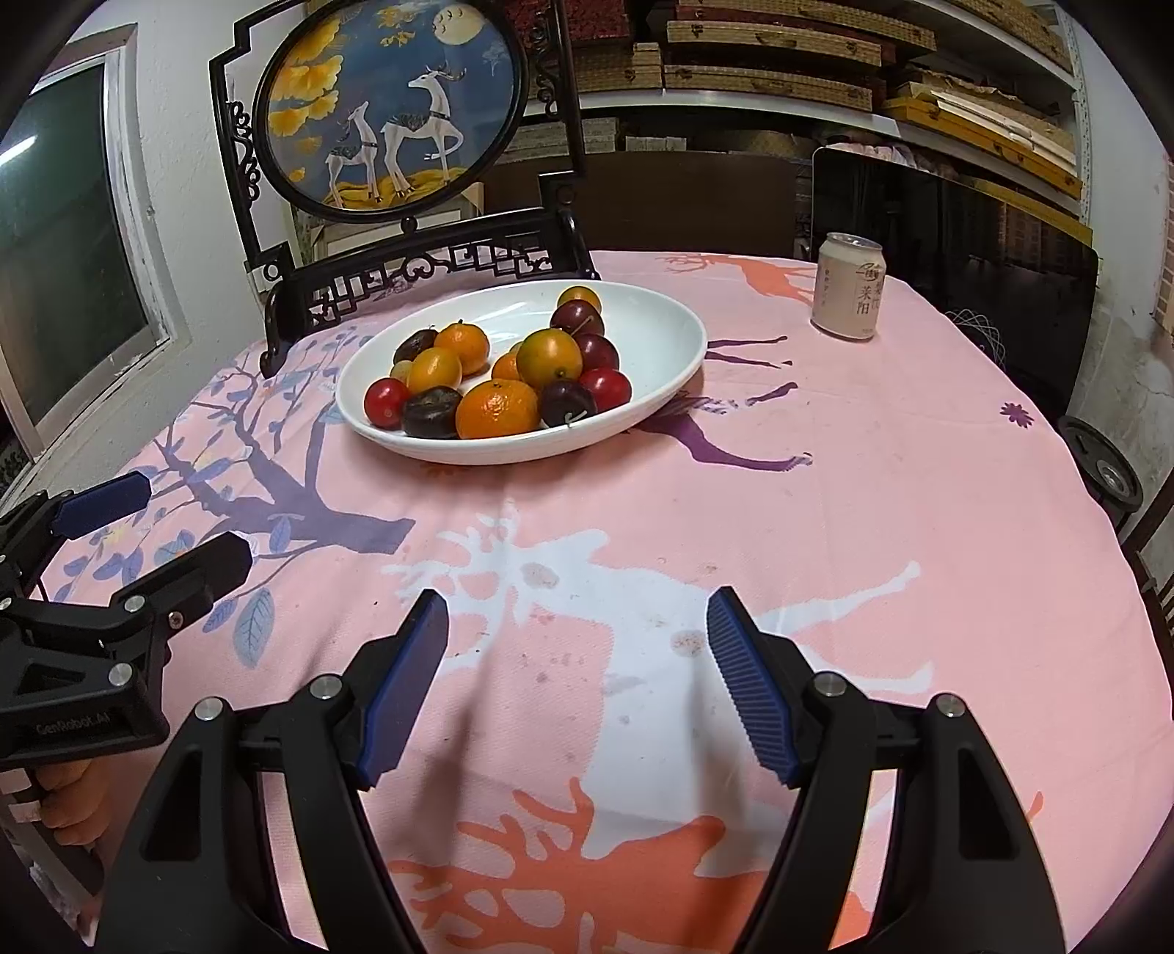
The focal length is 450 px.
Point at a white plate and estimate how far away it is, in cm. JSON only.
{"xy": [658, 339], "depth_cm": 31.8}
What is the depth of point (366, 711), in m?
0.069
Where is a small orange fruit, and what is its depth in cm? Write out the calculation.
Location: (499, 409)
Opposite edges: (457, 411), (538, 405)
Apparent size = sqrt((538 - 457)^2 + (411 - 405)^2) = 81 px
Physical size ≈ 4.3 cm
Depth = focal length * physical size / apparent size = 450 * 4.3 / 81 = 23.9 cm
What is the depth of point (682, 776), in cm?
12.1
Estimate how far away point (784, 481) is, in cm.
21.6
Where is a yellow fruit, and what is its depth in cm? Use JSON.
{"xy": [438, 365], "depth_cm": 27.1}
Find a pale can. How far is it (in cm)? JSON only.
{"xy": [850, 276], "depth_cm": 30.4}
